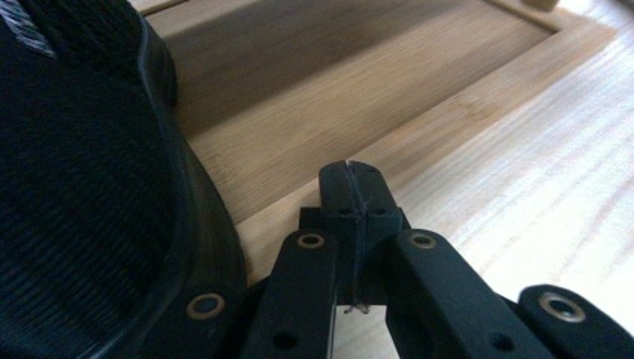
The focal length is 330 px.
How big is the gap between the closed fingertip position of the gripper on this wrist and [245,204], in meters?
0.047

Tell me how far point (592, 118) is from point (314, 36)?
0.155 metres

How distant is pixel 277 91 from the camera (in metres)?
0.177

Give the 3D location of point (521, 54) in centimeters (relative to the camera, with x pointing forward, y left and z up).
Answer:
(18.2, -11.5, 7.1)

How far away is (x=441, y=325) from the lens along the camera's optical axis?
49 millimetres

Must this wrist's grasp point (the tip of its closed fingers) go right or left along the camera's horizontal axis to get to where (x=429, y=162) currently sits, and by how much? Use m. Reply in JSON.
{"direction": "right", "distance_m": 0.042}

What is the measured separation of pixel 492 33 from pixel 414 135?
3.80 inches

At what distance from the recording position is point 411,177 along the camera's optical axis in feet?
0.471

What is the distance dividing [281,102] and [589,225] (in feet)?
0.480

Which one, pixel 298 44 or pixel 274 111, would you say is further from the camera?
pixel 298 44

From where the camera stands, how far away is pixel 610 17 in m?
0.203

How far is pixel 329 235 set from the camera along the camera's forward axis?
0.073 m

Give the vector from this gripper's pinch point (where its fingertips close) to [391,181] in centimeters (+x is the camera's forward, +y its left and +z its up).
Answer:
(2.8, -2.3, 0.7)

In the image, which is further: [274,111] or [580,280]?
[274,111]

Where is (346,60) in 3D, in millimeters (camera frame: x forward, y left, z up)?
(188, -17, 69)

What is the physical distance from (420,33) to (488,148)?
0.090m

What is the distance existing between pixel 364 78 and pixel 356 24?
51 millimetres

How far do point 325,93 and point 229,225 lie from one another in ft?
0.285

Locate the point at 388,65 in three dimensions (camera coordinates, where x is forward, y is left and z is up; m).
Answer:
(0.183, -0.040, 0.065)

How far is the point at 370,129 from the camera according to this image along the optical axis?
6.21 inches

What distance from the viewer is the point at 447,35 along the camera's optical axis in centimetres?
19.5

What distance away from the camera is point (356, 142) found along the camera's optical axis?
0.503 ft

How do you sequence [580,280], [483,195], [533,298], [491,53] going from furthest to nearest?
[491,53] → [483,195] → [580,280] → [533,298]

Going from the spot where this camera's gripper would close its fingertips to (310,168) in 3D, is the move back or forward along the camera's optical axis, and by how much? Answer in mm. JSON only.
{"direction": "forward", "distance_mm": 33}

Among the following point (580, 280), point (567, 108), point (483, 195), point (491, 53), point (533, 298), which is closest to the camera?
point (533, 298)

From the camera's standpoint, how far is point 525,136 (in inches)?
6.04

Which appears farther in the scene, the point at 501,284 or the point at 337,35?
the point at 337,35
